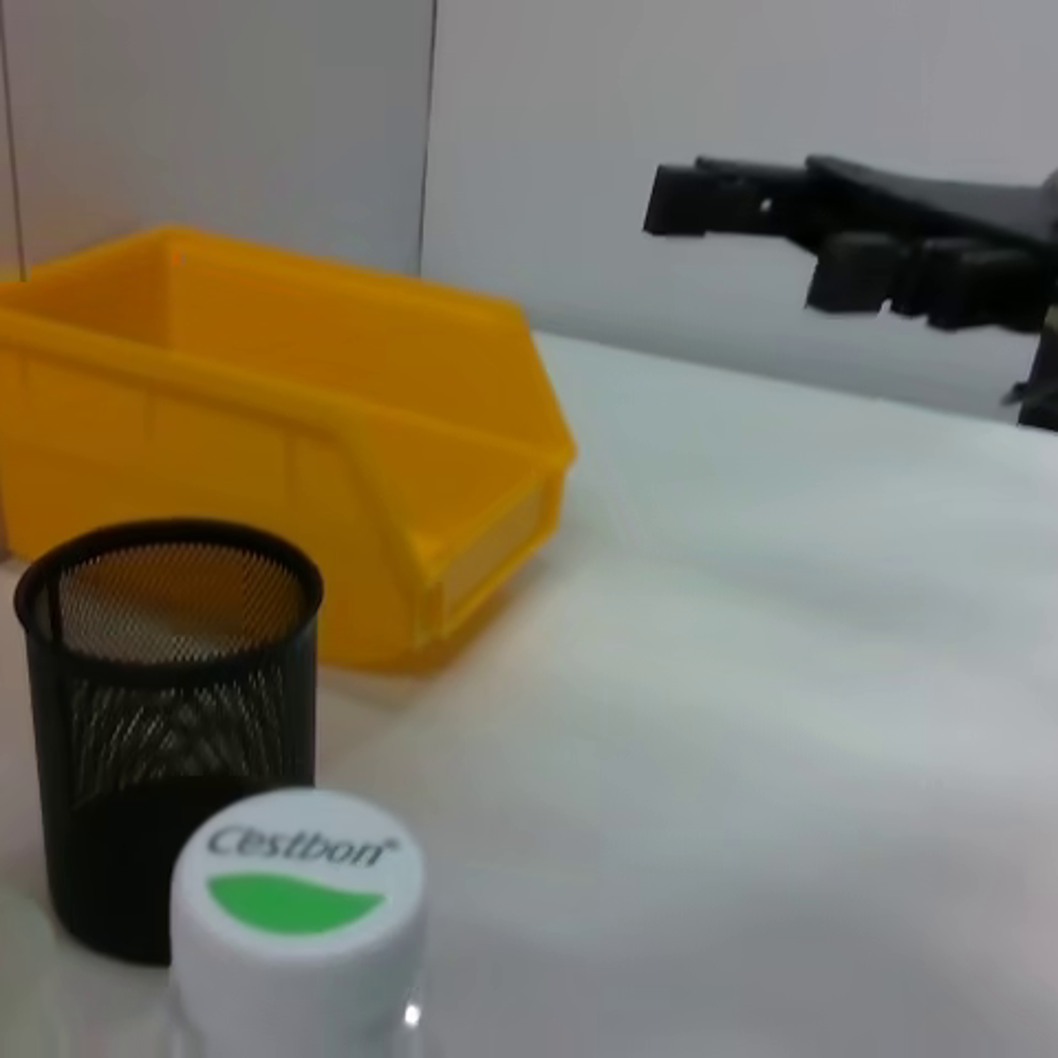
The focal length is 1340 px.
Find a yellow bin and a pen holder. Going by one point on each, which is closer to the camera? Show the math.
Yellow bin: pixel (281, 441), depth ~ 47.4 cm
Pen holder: pixel (170, 706), depth ~ 33.9 cm
Compare the depths: 33.9 < 47.4
Answer: pen holder
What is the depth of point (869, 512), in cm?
68.0
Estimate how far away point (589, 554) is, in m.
0.623
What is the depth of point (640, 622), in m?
0.571
